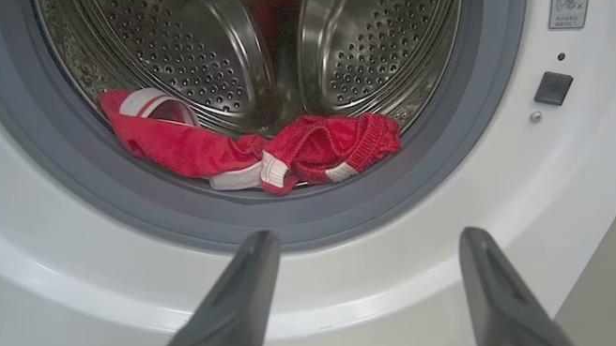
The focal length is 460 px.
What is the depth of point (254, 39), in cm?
62.1
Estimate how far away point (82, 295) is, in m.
0.358
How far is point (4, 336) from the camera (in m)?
0.361
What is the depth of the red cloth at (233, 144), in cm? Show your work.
Physical size ≈ 21.4 cm
Edges: (116, 133), (378, 159)
Size in the image = √((378 - 116)² + (159 - 133)²) = 263 px
Distance from the camera = focal length · physical size / size in the image = 460 · 21.4 / 263 = 37.4 cm
